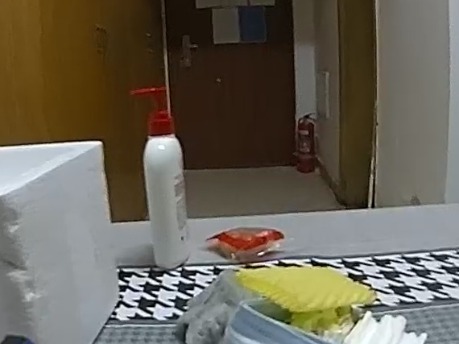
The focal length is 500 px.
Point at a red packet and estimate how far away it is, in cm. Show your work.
Position in the image: (246, 241)
Edge pixels: (207, 245), (279, 245)
Apparent size = 279 - 207 = 72 px
Real size ~ 8.8 cm
Distance = focal length * real size / apparent size = 500 * 8.8 / 72 = 61.1 cm
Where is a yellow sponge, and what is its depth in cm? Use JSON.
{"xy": [303, 288], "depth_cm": 37.5}
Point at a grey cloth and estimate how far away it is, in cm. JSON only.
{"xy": [206, 324], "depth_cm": 36.9}
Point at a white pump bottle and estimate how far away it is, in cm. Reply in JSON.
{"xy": [166, 207], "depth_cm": 52.5}
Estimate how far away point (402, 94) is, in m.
1.847
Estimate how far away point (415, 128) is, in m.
1.715
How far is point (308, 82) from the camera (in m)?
3.966
